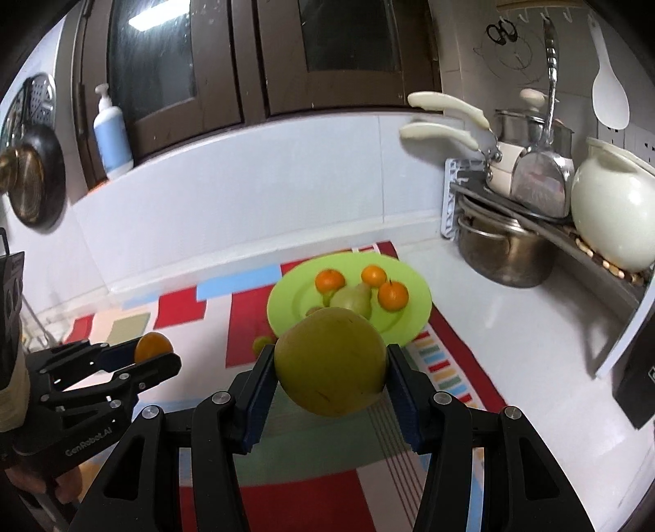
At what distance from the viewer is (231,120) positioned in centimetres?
34.8

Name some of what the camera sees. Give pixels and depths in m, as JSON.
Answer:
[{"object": "big yellow fruit", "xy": [330, 362], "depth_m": 0.090}, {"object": "dish rack", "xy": [545, 223], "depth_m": 0.236}, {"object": "steel pot", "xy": [502, 258], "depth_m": 0.321}]

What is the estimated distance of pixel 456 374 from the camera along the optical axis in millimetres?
236

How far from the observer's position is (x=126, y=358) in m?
0.138

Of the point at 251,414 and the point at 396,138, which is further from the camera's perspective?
the point at 396,138

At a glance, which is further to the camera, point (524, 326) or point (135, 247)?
point (135, 247)

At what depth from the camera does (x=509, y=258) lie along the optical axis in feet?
1.021

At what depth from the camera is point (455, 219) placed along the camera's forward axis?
440mm

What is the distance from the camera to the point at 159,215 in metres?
0.344

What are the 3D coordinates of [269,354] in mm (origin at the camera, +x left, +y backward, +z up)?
(27, -106, -32)

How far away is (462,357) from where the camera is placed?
253 mm

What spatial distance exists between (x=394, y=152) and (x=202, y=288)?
0.410 metres

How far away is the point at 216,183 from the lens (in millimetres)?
347

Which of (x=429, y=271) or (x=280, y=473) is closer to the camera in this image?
(x=280, y=473)

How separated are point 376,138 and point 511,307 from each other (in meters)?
0.340

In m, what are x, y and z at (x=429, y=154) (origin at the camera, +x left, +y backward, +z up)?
(-0.181, -0.397, 0.232)

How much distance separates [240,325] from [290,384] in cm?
26.9

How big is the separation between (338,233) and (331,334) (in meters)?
0.356
